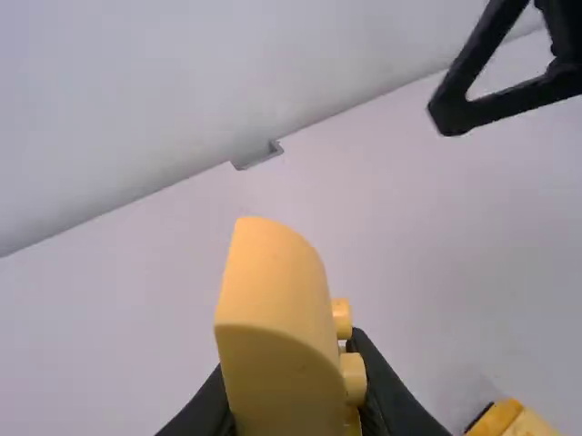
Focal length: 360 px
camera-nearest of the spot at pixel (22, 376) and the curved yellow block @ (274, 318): The curved yellow block @ (274, 318)
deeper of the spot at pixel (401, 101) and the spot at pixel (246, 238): The spot at pixel (401, 101)
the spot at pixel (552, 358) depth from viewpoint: 0.249 metres
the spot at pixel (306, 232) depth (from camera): 0.357 metres
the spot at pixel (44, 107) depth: 0.346 metres
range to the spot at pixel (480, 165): 0.390 metres
